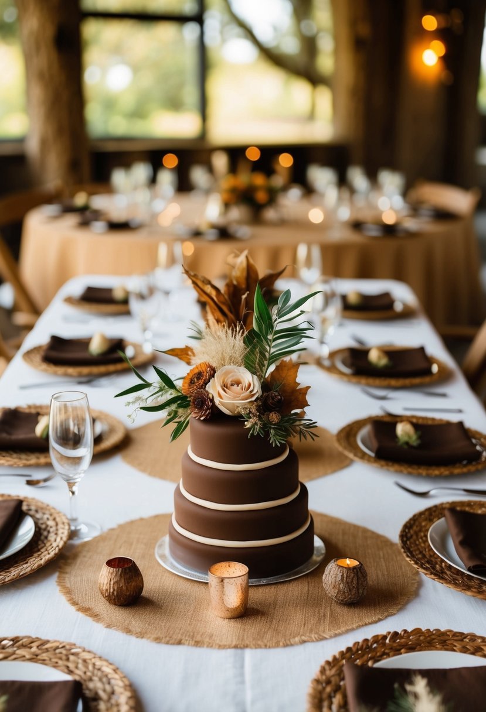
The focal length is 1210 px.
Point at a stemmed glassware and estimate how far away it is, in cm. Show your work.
Location: (72, 451)
Opposite edges: (66, 391), (80, 540)
Size in the image = √((80 − 66)² + (540 − 391)²) = 150 px
True size ≈ 24.5 cm
Depth = focal length × true size ÷ size in the image = 1210 × 24.5 ÷ 150 = 197.6 cm
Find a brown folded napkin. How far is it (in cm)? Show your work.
Location: (429, 447)
Opposite edges: (370, 441), (480, 452)
Size in the image = √((480 − 370)² + (452 − 441)²) = 111 px
True size ≈ 21.6 cm
Depth = focal length × true size ÷ size in the image = 1210 × 21.6 ÷ 111 = 235.5 cm
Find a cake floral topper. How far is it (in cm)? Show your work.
Location: (237, 360)
Opposite edges: (171, 440), (282, 270)
Size in the image = √((282 − 171)² + (440 − 270)²) = 203 px
True size ≈ 32.0 cm
Depth = focal length × true size ÷ size in the image = 1210 × 32.0 ÷ 203 = 190.7 cm
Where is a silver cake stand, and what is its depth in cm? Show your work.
Location: (204, 577)
Opposite edges: (157, 560), (318, 565)
Size in the image = √((318 − 157)² + (565 − 560)²) = 161 px
True size ≈ 25.9 cm
Depth = focal length × true size ÷ size in the image = 1210 × 25.9 ÷ 161 = 194.7 cm
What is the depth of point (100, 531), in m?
2.032
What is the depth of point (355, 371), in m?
2.853
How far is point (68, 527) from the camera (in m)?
2.005
